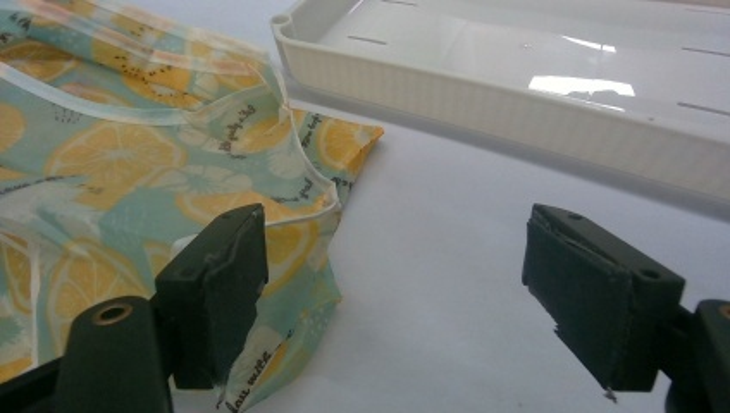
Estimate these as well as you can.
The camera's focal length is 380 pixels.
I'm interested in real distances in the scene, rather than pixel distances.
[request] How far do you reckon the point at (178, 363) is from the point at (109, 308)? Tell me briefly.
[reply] roughly 1.5 cm
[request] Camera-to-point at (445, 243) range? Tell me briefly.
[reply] Around 19.9 cm.
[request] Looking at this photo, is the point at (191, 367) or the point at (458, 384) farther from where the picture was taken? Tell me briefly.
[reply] The point at (458, 384) sits farther back.
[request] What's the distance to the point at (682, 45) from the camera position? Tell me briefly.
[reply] 27.6 cm or so.
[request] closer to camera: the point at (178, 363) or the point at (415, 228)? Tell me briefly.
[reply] Closer: the point at (178, 363)
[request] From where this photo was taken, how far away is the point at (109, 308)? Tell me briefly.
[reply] It's roughly 6.3 cm from the lens.
